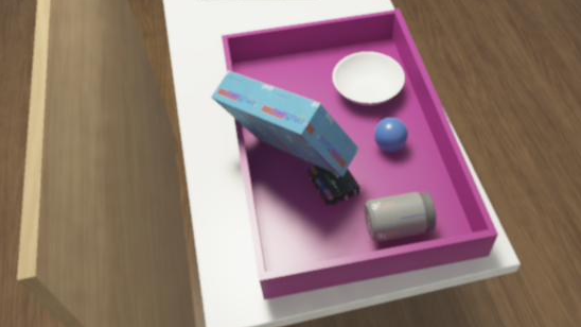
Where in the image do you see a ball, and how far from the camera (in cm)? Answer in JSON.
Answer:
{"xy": [390, 135], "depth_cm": 107.9}

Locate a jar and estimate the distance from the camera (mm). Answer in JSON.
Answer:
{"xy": [400, 216], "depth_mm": 953}

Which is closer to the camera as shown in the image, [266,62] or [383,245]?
[383,245]

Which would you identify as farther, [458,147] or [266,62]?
[266,62]

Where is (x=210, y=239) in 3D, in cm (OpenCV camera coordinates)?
(-14.5, 13.8, 103.4)

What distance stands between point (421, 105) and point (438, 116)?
104 millimetres

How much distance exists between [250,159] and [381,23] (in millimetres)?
446

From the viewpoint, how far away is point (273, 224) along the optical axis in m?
1.041

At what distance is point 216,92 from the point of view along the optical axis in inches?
41.40

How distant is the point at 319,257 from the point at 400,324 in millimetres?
890

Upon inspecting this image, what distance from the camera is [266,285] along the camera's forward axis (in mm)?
911

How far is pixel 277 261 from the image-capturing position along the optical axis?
0.993 metres

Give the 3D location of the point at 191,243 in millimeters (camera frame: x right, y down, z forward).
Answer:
(-345, 280, 1993)

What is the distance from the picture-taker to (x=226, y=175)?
44.11 inches

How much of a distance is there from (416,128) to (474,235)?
0.310 meters

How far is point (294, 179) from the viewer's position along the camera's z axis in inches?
43.30

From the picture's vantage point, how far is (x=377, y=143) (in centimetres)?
110.3

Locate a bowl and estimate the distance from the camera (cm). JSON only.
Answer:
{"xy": [368, 78], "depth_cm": 125.2}

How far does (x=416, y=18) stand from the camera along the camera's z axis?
8.732 ft
